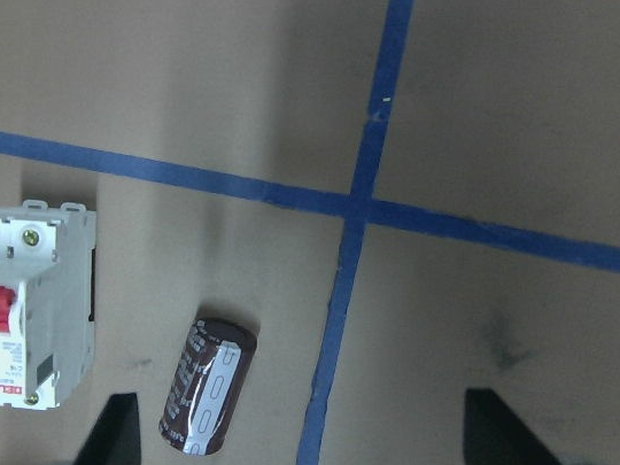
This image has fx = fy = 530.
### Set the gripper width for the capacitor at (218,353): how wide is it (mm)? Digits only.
28

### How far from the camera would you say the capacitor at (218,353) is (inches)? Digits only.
8.7

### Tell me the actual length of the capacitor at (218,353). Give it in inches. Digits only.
2.2

